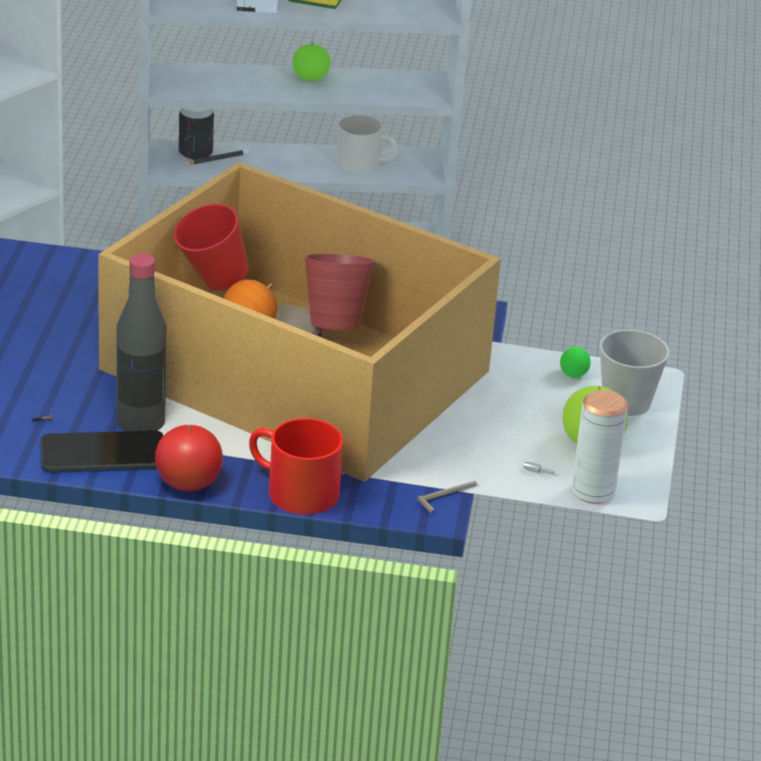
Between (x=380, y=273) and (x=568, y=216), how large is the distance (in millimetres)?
1842

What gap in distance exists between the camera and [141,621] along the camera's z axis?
2540 millimetres

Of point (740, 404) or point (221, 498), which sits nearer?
point (221, 498)

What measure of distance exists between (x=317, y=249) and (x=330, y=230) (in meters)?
0.039

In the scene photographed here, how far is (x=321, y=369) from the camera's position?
9.306 ft

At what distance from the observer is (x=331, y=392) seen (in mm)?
2845

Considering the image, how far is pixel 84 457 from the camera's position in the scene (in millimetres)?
2874

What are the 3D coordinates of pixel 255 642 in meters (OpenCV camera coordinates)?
(-0.132, 0.277, 2.534)

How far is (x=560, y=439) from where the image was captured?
2.982 m

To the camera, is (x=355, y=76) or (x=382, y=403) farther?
(x=355, y=76)

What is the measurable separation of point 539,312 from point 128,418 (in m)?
1.779

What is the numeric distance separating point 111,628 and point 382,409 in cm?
47.6

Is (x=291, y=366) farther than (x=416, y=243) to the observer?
No

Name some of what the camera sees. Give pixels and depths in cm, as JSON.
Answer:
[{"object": "ball", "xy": [575, 362], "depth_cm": 307.3}, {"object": "cup", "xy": [213, 245], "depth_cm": 309.9}]

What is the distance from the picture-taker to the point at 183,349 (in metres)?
2.948

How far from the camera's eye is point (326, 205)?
3.106 metres

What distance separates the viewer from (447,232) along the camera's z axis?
15.251 feet

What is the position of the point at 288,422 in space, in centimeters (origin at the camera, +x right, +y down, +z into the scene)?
(-10.9, 5.0, 283.8)
